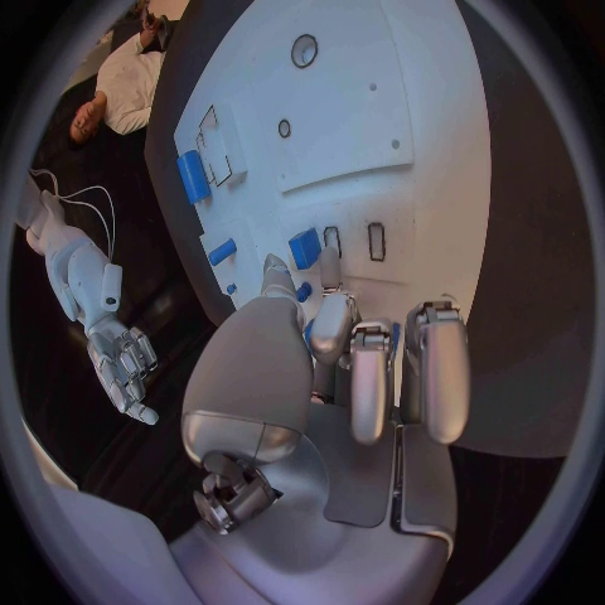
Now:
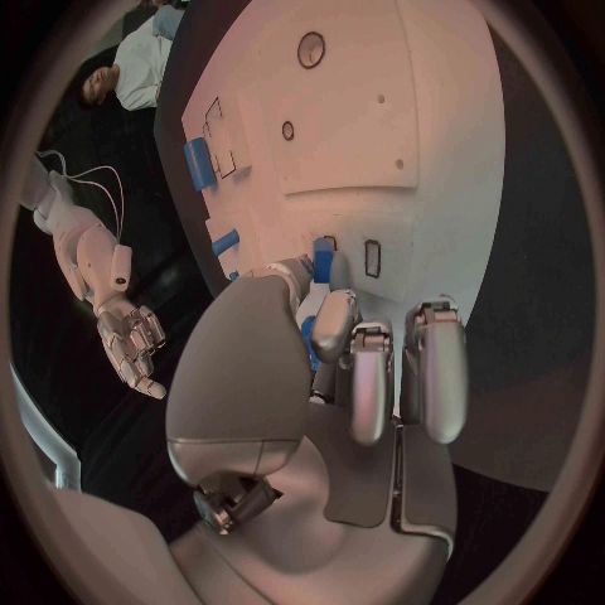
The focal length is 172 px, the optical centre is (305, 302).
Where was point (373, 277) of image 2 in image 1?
[378, 261]
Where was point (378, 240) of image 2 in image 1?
[381, 221]
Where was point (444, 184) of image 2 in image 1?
[438, 158]
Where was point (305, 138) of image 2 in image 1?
[302, 133]
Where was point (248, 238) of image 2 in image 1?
[245, 247]
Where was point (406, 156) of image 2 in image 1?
[401, 136]
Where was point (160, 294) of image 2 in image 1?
[154, 321]
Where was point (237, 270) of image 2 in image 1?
[234, 282]
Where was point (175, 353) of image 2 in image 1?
[173, 381]
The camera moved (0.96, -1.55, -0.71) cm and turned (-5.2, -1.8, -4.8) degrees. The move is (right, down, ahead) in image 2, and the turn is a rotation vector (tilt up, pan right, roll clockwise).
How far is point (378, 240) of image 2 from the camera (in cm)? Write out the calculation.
Same point in image 1: (381, 221)
Lens distortion: too large to triangulate
Depth ≈ 10.8 cm
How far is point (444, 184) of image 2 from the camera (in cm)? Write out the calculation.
Same point in image 1: (438, 158)
Lens distortion: too large to triangulate
Depth ≈ 7.0 cm
